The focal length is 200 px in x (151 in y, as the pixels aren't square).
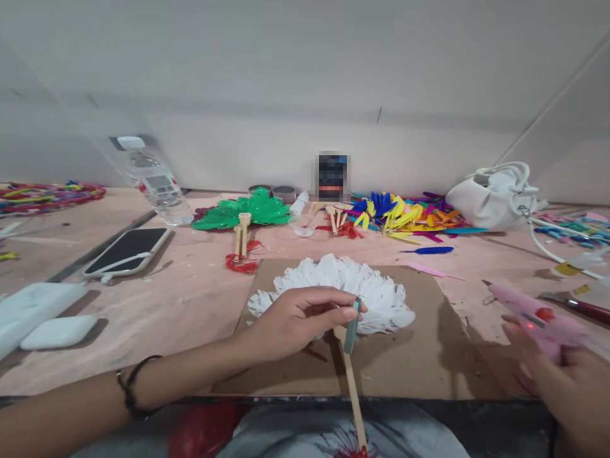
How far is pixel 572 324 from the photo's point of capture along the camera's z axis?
0.16 metres

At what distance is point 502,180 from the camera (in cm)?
46.2

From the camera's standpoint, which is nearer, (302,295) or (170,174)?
(302,295)

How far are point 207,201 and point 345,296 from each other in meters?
0.55

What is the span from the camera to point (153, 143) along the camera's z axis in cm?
55.3

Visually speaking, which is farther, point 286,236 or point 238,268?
point 286,236

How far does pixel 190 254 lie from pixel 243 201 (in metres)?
0.22

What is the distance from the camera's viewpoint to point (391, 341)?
25.2 cm

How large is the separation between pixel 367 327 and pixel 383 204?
1.365ft

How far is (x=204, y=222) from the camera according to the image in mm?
499

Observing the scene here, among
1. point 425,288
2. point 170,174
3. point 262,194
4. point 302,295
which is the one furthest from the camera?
point 262,194

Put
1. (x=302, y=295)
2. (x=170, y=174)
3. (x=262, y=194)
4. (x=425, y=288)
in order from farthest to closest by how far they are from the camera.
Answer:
(x=262, y=194) → (x=170, y=174) → (x=425, y=288) → (x=302, y=295)

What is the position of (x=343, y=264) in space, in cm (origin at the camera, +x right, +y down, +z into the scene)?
(7.0, 8.6, 36.0)

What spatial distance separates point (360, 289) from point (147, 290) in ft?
1.08

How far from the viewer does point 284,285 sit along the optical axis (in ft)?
1.10

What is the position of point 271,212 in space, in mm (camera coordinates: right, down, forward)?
(-80, -55, 518)

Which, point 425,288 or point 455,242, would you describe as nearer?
point 425,288

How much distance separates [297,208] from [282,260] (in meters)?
0.22

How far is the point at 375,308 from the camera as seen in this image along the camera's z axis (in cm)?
28.2

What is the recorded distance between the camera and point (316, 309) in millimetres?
248

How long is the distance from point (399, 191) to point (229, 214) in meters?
0.50

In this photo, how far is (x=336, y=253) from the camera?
407mm

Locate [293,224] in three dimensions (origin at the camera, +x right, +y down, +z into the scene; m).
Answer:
(-0.026, -0.014, 0.495)
